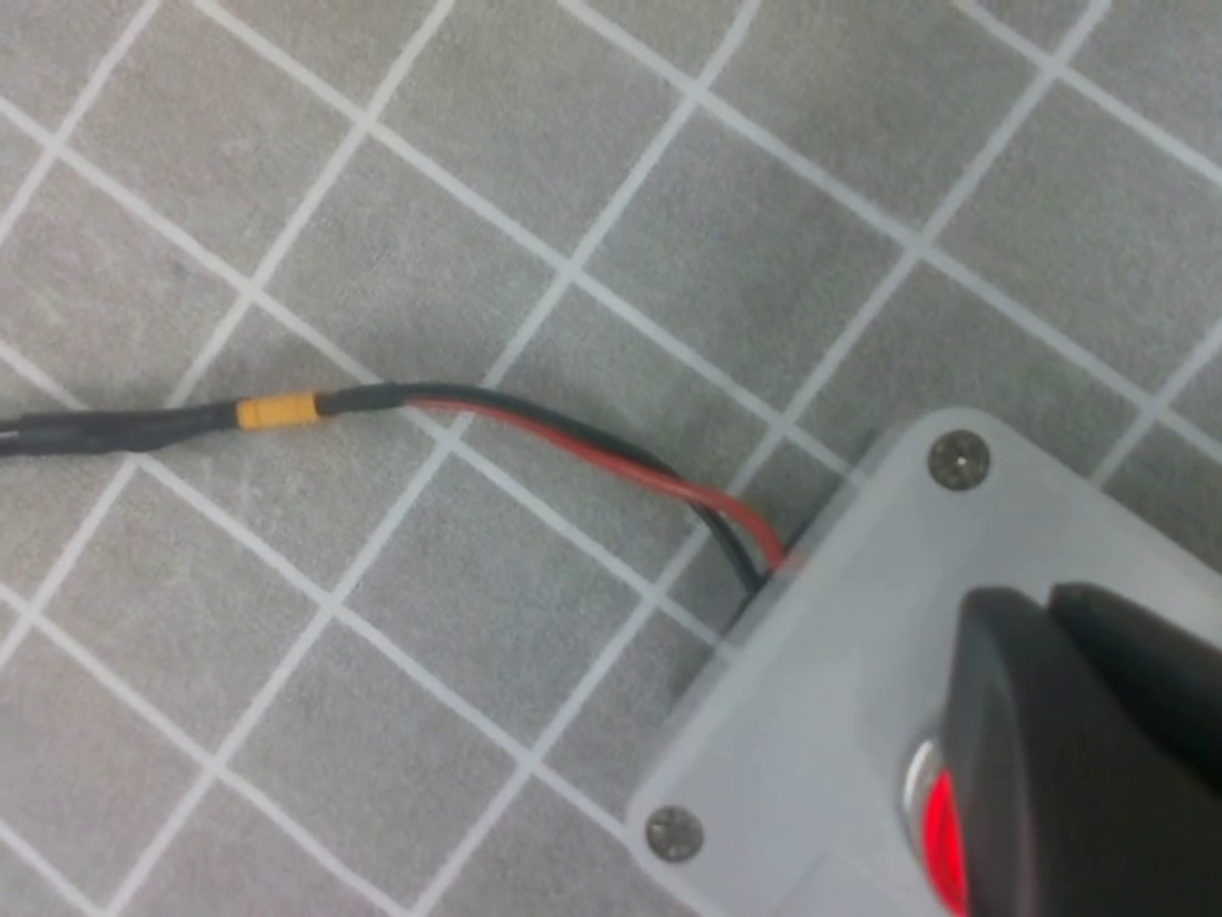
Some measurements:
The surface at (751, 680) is 63 mm above the work surface.
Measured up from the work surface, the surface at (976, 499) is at 61 mm.
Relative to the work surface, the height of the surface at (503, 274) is 0 mm.
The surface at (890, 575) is 64 mm above the work surface.
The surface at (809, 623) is 63 mm above the work surface.
